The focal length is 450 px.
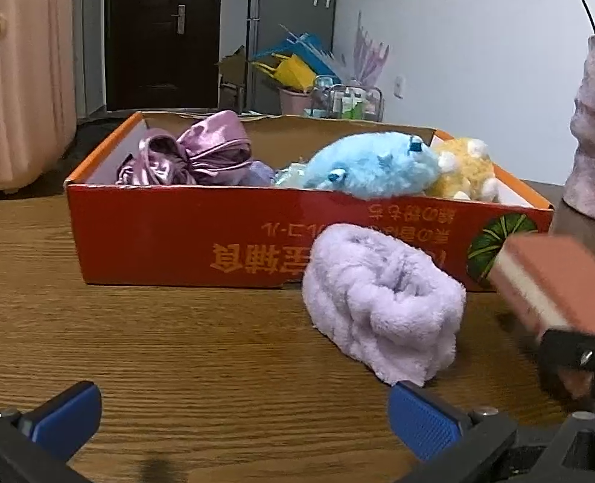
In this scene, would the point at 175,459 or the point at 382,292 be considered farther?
the point at 382,292

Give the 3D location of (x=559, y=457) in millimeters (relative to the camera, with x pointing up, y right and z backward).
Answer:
(-42, 55, -73)

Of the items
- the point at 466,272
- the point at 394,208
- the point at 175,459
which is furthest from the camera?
the point at 466,272

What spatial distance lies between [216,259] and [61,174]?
298 millimetres

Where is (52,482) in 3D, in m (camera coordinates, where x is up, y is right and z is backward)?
(-0.040, -0.040, -0.060)

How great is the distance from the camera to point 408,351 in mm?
206

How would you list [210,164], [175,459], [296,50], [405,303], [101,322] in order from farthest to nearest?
[296,50] > [210,164] > [101,322] > [405,303] > [175,459]

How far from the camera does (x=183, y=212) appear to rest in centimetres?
25.4

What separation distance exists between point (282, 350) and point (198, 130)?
0.589ft

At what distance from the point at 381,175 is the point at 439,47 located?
4.664 ft

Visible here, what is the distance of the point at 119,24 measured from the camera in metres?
4.002

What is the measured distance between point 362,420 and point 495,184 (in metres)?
0.227

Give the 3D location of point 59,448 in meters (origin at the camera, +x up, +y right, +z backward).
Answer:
(-0.053, -0.060, -0.095)

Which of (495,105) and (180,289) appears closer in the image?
(180,289)

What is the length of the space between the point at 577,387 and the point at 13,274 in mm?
355

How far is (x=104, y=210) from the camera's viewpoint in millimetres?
248

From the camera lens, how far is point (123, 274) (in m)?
0.271

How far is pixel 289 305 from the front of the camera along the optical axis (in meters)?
0.274

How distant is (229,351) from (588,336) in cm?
18.2

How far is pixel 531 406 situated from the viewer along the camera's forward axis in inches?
8.37

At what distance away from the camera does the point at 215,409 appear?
19.5 cm

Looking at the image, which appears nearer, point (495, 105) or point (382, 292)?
point (382, 292)

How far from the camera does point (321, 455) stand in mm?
178
